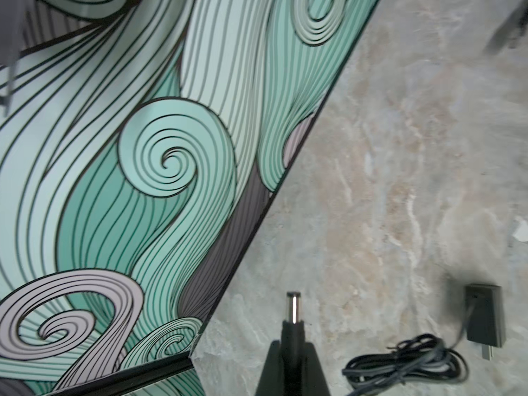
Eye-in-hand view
the plug at (484, 325) width: 33 millimetres
longest side of the plug at (484, 325): 78 millimetres
the plug at (484, 325) camera range: 227 millimetres
